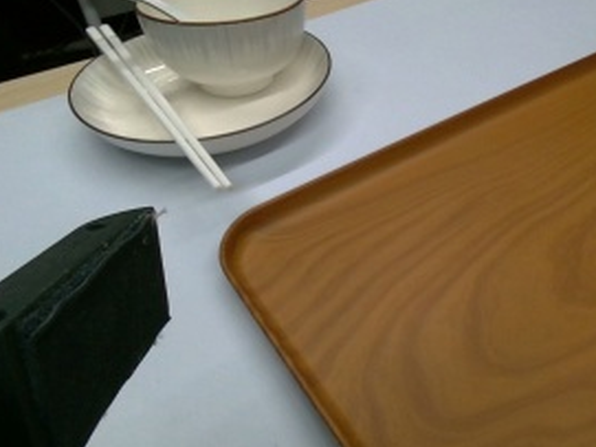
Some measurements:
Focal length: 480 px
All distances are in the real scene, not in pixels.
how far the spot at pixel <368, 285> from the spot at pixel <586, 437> 111 mm
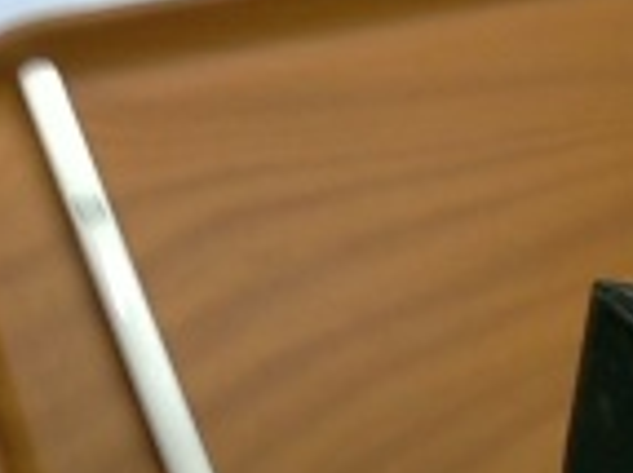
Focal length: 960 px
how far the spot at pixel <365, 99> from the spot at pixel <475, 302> 47 mm
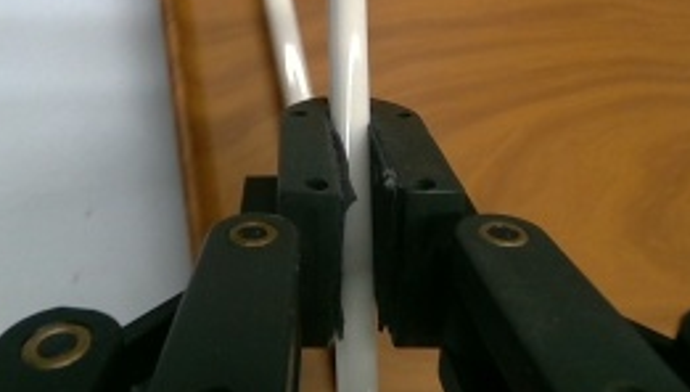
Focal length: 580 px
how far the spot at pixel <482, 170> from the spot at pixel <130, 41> 96 mm
